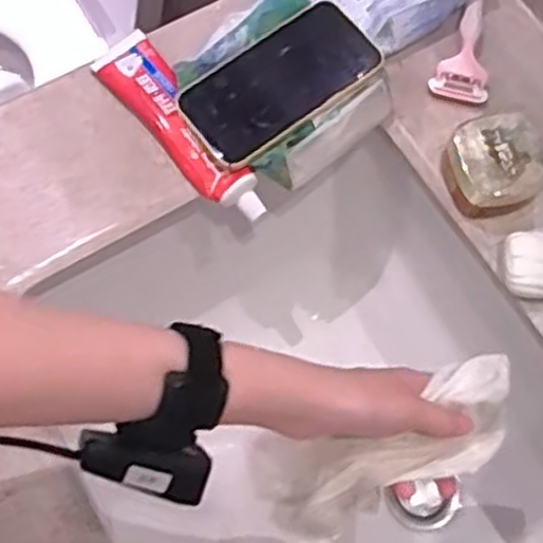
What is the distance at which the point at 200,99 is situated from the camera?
0.584 meters

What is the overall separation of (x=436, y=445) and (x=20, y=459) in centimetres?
25.9

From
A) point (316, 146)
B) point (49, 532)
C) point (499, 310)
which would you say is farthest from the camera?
point (499, 310)

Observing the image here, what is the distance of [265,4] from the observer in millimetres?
591

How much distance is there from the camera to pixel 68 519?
50.2 centimetres

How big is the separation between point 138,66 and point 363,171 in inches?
8.44

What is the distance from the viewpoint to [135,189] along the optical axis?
58.1 centimetres

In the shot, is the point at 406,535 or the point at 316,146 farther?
the point at 406,535

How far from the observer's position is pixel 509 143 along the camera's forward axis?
56.5cm

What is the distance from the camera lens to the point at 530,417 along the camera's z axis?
2.394ft

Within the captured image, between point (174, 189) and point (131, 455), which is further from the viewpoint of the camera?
point (174, 189)

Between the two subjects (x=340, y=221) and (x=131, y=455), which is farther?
(x=340, y=221)

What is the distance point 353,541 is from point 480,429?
196 mm

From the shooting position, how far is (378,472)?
511mm

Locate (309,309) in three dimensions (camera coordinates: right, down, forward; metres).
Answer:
(0.032, 0.032, 0.728)

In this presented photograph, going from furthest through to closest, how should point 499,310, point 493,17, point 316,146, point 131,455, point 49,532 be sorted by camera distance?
point 499,310 → point 493,17 → point 316,146 → point 49,532 → point 131,455

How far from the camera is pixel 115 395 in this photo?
392mm

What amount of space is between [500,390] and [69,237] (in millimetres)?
302

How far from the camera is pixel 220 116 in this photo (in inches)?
23.05

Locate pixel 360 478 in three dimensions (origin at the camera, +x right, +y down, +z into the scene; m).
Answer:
(0.054, 0.126, 0.514)

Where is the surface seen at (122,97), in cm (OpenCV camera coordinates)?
(-11.3, -13.1, 60.0)

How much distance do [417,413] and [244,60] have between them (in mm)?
286

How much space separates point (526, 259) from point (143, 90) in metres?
0.298
